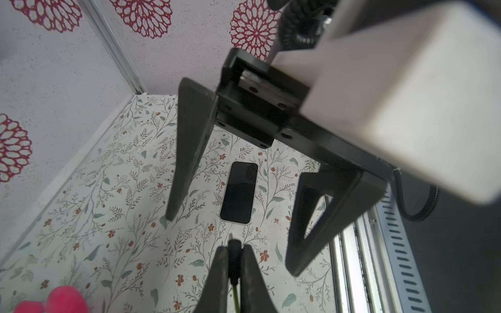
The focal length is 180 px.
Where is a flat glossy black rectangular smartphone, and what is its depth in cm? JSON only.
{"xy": [240, 192], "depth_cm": 41.5}
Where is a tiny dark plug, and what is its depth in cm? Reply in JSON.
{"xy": [234, 254], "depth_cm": 8.6}
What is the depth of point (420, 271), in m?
0.299
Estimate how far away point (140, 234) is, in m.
0.396
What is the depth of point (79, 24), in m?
0.546
